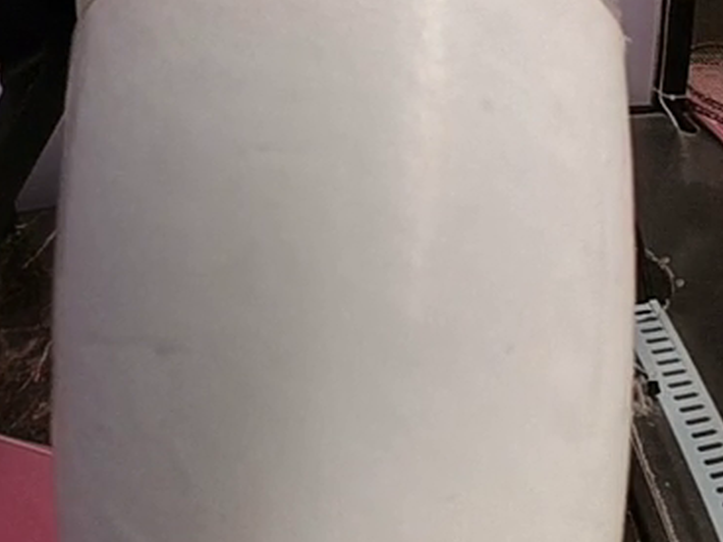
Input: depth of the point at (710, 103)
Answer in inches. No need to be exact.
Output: I'd say 28 in.
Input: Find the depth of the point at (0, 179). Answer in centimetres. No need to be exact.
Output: About 11 cm from the camera.
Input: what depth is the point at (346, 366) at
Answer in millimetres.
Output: Its depth is about 45 mm.
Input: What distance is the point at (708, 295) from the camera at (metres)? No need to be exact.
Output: The depth is 0.49 m.
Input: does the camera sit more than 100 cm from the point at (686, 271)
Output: No
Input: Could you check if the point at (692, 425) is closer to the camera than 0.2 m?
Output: No
